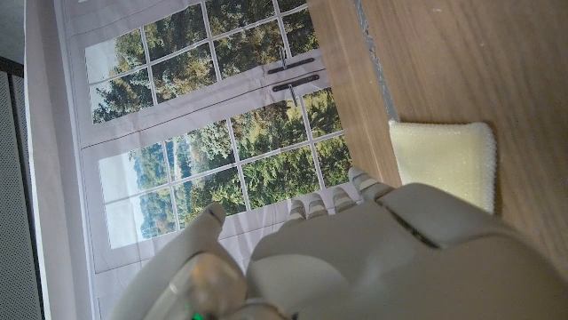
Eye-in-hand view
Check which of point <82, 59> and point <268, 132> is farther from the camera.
point <82, 59>
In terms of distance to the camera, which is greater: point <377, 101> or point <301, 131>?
point <301, 131>
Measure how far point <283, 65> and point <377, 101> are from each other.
33.4 centimeters
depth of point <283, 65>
53.1 centimeters
